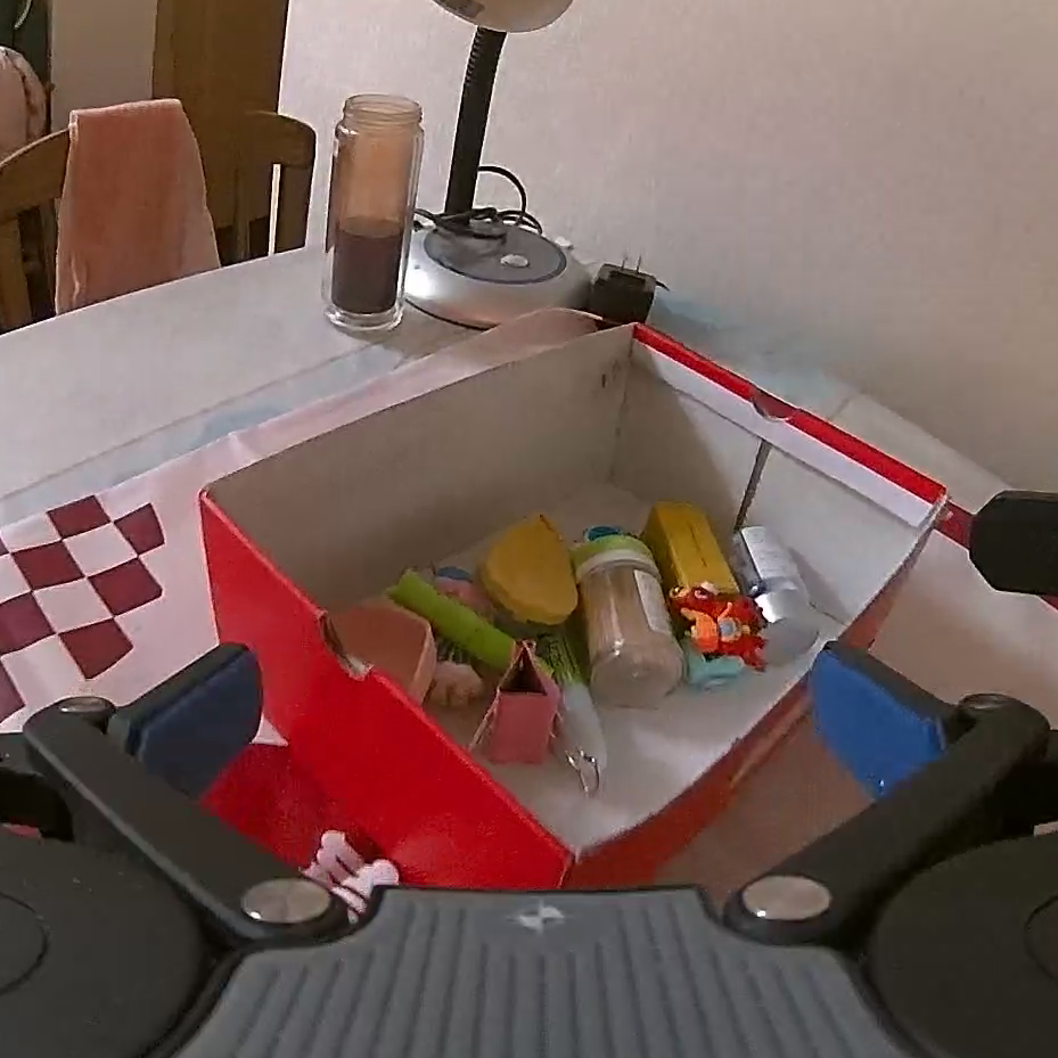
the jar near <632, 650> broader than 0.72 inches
Yes.

